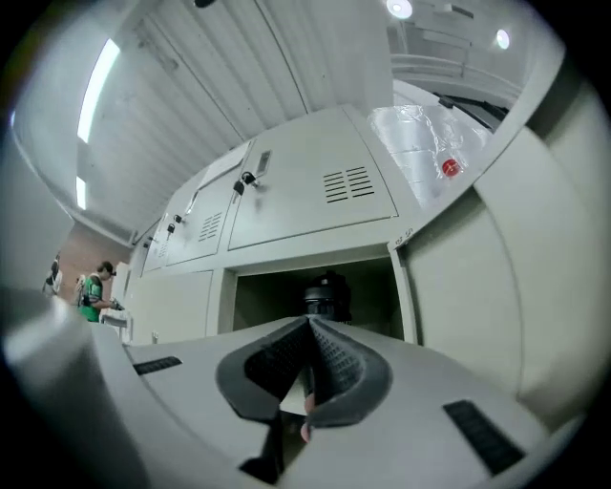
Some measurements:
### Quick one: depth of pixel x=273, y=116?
46.0 inches.

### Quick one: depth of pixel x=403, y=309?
4.8 inches.

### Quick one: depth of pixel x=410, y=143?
11.5 inches.

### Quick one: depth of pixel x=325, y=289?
8.6 inches.

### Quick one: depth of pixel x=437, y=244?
3.8 inches.

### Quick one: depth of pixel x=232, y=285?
8.9 inches.

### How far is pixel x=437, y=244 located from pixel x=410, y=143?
14.7 inches.

